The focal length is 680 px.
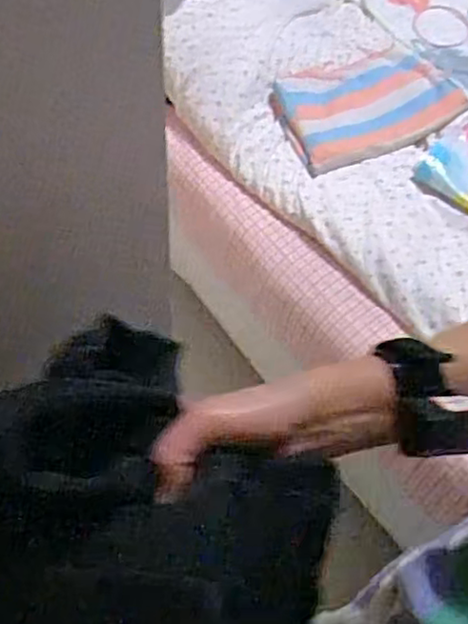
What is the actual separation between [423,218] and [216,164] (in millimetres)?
375

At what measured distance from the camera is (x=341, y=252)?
3.572 ft

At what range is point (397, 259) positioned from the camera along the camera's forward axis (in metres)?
1.068

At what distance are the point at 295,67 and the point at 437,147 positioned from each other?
1.042ft

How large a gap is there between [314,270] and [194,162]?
1.003ft

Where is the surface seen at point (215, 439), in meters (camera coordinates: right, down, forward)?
(-0.010, 0.070, 0.382)

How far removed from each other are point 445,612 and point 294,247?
33.52 inches

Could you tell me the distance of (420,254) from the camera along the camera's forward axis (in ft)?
3.530

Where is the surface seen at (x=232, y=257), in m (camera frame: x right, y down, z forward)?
(-0.003, -0.092, 1.154)

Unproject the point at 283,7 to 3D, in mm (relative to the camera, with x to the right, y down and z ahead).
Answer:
(99, -609, 1331)

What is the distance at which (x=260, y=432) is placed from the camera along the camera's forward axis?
0.392m

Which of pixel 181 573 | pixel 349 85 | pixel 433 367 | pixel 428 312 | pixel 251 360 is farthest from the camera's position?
pixel 349 85

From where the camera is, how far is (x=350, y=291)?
1075 mm

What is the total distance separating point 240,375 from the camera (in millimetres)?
1118

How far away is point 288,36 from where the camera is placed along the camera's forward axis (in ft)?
4.284

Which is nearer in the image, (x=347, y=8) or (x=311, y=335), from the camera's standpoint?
(x=311, y=335)

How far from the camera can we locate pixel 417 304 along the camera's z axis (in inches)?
40.70

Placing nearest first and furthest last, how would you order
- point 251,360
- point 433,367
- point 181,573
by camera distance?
point 433,367
point 181,573
point 251,360

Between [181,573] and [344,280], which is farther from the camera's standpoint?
[344,280]

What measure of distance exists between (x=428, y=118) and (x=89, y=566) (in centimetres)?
103.0

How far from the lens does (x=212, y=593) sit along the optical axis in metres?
0.503

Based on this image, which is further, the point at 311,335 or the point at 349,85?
the point at 349,85

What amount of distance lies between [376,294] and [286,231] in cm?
18.9
